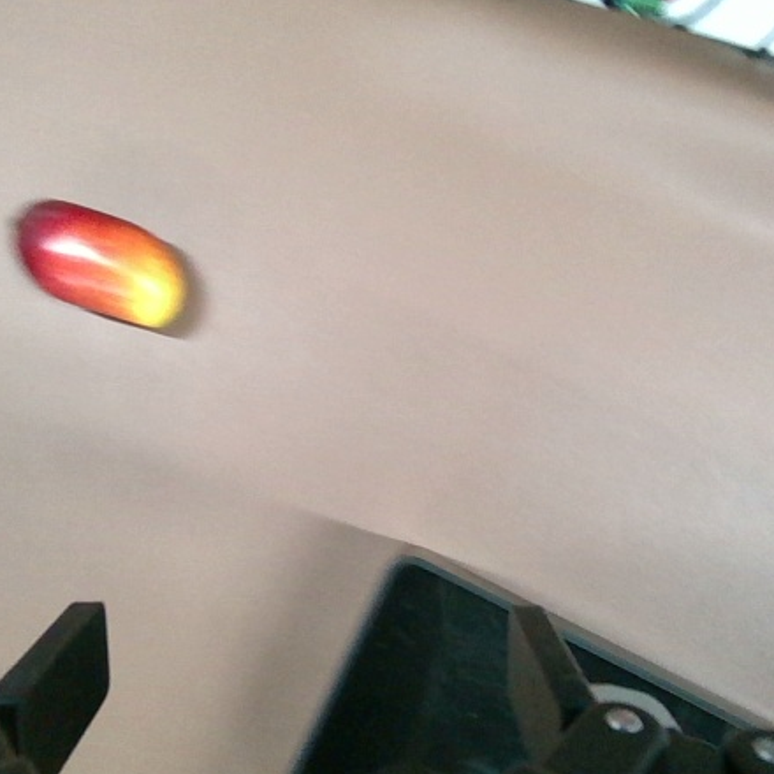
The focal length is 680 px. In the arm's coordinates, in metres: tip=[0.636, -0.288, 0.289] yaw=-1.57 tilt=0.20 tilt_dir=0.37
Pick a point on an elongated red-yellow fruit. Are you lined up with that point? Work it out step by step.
Elongated red-yellow fruit: pixel (88, 257)
Where the gripper would land: (369, 520)
Offset right in the picture ≈ -0.169 m
Offset up in the picture ≈ 0.170 m
Picture right, in the arm's axes = (cos(yaw), sin(yaw)) = (cos(-1.57), sin(-1.57)) = (0.001, -1.000)
Picture up, in the arm's axes = (-sin(yaw), cos(yaw)) = (1.000, 0.001)
Move = offset right × picture right + offset up × picture up = -0.169 × (0.001, -1.000) + 0.170 × (1.000, 0.001) = (0.170, 0.169) m
Target = tip + move = (0.636, -0.288) + (0.170, 0.169) = (0.806, -0.119) m
Distance to move = √(0.170² + 0.169²) = 0.240 m
Lined up (within 0.02 m)? 0.240 ≥ 0.02, so no
